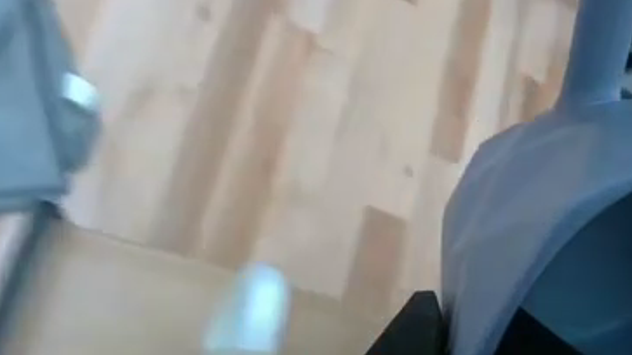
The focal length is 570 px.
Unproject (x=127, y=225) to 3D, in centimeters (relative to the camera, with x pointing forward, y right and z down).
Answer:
(46.2, -14.3, 3.8)

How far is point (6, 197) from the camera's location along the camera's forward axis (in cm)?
43.6

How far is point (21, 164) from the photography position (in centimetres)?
44.1

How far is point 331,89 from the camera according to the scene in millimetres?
547

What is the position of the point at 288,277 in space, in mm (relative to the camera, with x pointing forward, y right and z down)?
(490, -23, 86)

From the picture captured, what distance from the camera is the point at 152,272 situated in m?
0.319

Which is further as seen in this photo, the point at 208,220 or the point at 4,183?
the point at 208,220

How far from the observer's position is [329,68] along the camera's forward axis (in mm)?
551

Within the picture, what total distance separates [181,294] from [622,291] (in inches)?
9.55

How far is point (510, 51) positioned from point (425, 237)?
0.252 metres

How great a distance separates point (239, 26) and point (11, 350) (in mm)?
337

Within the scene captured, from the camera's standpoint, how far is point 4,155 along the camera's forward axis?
1.440 feet

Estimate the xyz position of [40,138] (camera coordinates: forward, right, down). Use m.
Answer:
(0.448, -0.198, -0.027)

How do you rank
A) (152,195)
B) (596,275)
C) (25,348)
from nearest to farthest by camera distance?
(596,275) → (25,348) → (152,195)

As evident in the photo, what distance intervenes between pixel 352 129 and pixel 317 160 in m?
0.049

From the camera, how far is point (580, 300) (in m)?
0.133

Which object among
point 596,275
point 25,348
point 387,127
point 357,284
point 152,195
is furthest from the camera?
point 387,127

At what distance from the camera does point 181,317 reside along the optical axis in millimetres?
317

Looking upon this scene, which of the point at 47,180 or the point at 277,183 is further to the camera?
the point at 277,183

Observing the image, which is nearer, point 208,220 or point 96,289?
point 96,289

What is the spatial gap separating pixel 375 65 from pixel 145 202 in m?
0.254

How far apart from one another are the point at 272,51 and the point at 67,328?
0.317m

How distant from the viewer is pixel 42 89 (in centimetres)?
45.5
